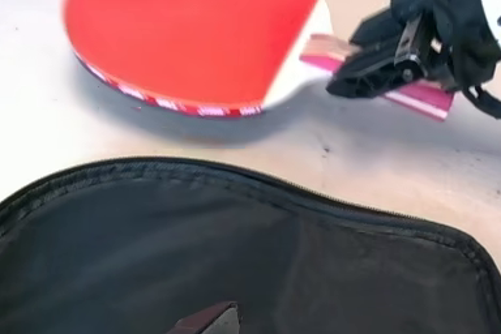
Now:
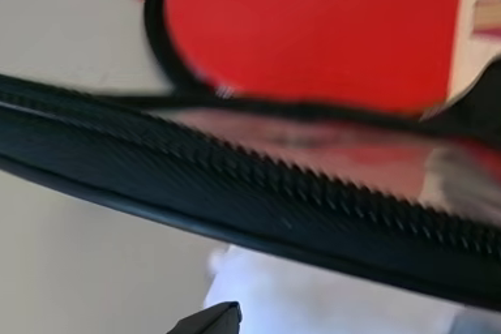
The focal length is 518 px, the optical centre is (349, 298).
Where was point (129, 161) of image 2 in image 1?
moved
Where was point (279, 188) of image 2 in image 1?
moved
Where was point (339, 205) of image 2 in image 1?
moved
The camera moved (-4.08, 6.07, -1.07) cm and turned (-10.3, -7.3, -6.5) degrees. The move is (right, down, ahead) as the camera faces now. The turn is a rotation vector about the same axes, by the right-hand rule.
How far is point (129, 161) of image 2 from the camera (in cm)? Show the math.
Match in image 1: it moved, so can't triangulate
Depth by eye ≈ 7.7 cm
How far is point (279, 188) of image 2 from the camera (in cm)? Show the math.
Match in image 1: it moved, so can't triangulate
Depth by eye ≈ 7.5 cm
